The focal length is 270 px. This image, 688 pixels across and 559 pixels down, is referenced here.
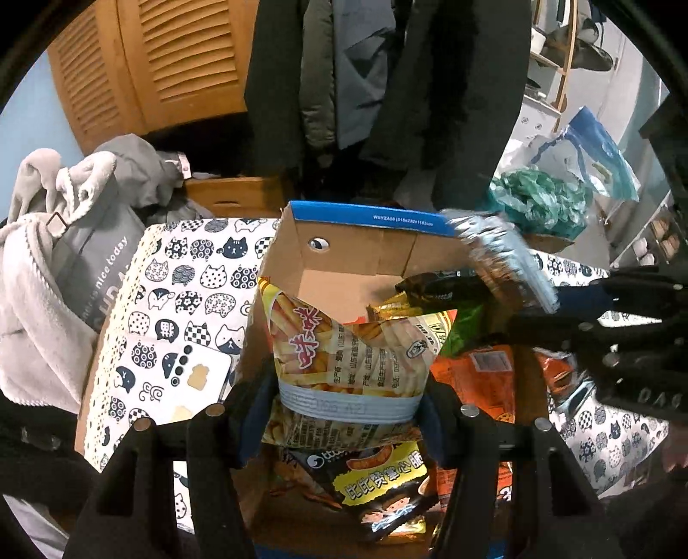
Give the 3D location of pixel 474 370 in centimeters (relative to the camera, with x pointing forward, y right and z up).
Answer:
(16.0, 9.1, -5.6)

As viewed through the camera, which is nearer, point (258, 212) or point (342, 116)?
point (342, 116)

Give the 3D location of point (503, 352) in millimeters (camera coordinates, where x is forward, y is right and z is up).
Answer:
(173, 125, -49)

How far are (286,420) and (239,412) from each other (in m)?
0.024

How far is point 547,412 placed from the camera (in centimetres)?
13.9

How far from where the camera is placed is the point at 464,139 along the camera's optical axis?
354 millimetres

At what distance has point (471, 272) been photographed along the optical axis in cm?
23.1

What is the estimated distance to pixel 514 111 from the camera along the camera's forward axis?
0.309m

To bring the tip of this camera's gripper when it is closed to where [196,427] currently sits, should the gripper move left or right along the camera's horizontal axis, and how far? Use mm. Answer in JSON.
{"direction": "left", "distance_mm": 44}

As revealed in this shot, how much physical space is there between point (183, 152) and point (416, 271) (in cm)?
80.6

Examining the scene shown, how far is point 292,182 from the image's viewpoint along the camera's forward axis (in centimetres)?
72.2

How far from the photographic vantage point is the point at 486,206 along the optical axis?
0.447 metres

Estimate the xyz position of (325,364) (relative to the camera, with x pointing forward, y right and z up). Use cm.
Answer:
(8.4, -0.5, -2.4)

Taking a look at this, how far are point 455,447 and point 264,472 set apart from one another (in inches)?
7.70

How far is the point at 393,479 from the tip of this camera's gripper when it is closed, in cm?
9.7

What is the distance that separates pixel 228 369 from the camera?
0.275m

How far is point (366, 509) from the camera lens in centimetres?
13.2

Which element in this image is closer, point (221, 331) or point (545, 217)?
point (221, 331)

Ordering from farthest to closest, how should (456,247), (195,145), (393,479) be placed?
1. (195,145)
2. (456,247)
3. (393,479)

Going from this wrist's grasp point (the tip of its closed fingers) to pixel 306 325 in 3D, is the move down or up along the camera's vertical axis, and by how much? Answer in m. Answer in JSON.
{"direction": "up", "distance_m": 0.023}

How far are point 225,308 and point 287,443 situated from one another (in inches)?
9.94

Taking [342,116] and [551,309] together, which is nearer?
[551,309]

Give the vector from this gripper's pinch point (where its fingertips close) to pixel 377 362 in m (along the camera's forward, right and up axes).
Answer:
(-0.046, 0.012, 0.011)

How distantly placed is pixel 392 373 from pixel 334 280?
0.816 feet

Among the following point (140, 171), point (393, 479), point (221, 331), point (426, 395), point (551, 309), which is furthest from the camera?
point (140, 171)

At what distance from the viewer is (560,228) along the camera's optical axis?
1.464 feet

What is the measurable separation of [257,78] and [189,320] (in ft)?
1.466
